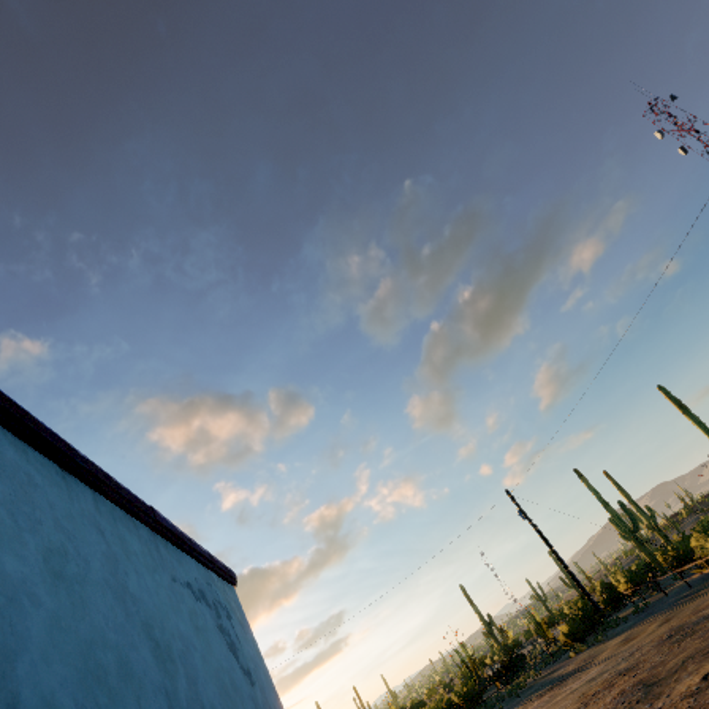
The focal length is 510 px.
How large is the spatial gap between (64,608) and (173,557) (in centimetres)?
281

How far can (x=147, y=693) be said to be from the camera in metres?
3.48

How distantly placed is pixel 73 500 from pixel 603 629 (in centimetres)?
2737

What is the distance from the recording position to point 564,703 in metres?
11.9

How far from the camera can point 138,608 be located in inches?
163

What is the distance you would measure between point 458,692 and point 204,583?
23.6 metres

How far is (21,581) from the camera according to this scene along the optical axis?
113 inches

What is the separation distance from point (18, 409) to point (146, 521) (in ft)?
6.87

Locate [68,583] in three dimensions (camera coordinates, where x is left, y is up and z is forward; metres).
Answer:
(1.92, -1.57, 3.34)

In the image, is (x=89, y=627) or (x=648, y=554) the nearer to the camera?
(x=89, y=627)

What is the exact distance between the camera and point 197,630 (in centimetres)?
519

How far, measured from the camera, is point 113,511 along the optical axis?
189 inches

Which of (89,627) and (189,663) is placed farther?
(189,663)

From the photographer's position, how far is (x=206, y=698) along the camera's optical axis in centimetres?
442

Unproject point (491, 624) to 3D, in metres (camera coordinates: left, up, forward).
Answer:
(-18.01, -35.79, 61.75)

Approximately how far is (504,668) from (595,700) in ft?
69.5

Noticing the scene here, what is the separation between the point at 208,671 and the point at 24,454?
284 centimetres

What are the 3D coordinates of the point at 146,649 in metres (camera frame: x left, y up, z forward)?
(1.65, -2.38, 3.84)

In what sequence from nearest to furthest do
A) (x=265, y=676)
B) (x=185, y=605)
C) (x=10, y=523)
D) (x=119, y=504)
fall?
(x=10, y=523)
(x=119, y=504)
(x=185, y=605)
(x=265, y=676)

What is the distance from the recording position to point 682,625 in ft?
41.8

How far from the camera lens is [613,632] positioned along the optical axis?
21289 mm

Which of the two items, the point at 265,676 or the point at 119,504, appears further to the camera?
the point at 265,676

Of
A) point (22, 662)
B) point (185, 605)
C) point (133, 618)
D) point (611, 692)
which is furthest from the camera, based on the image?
point (611, 692)
